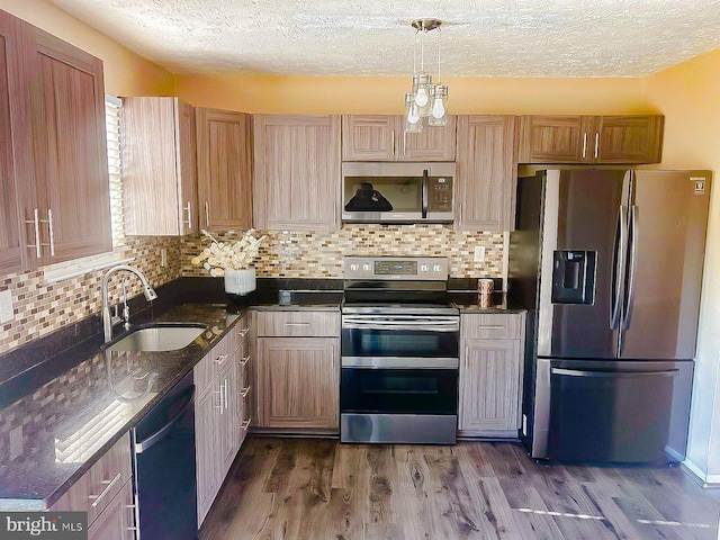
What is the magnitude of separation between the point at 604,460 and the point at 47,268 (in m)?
3.14

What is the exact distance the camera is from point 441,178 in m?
3.34

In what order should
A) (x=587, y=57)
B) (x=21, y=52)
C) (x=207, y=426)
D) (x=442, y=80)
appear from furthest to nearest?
(x=442, y=80)
(x=587, y=57)
(x=207, y=426)
(x=21, y=52)

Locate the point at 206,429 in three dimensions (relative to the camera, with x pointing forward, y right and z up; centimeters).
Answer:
(242, -72, -75)

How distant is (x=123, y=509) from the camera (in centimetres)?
163

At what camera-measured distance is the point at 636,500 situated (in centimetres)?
277

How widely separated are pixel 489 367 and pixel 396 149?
1.53 m

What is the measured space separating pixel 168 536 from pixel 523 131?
2971mm

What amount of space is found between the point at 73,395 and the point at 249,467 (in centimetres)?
149

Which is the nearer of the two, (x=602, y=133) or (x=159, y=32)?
(x=159, y=32)

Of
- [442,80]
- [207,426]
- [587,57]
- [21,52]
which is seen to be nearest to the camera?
[21,52]

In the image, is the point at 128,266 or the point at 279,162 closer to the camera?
the point at 128,266

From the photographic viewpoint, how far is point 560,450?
3.10m

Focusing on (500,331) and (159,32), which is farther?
(500,331)

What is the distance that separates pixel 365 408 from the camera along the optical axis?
3311 mm

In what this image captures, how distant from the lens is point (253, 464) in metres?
3.09

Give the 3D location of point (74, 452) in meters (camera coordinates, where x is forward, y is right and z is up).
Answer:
(1.38, -0.77, -0.49)

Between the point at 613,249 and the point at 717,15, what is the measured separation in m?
1.20

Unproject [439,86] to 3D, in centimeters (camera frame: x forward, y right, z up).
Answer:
(228, 35, 81)

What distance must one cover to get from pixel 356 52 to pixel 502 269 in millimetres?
1818

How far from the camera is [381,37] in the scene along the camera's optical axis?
265 centimetres

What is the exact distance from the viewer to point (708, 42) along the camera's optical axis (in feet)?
8.80

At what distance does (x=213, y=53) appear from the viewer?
3.02m
